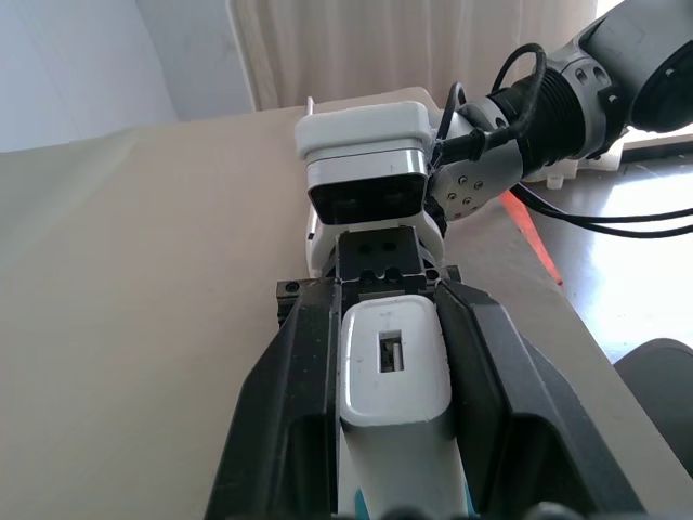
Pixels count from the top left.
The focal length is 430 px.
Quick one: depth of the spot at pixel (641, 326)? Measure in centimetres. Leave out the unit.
127.5

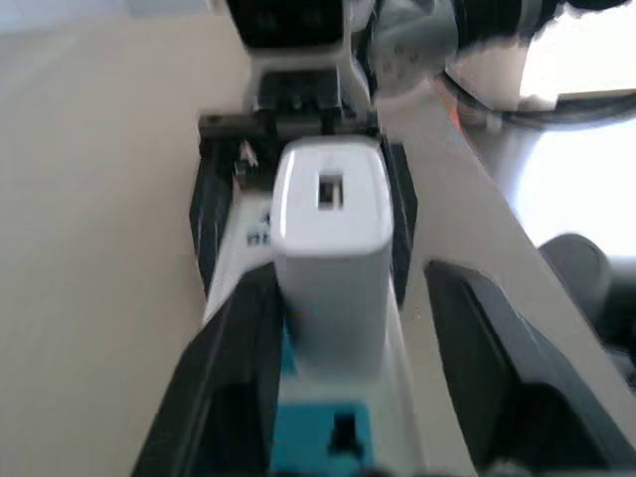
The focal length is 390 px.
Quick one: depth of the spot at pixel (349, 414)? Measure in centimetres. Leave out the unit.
9.4

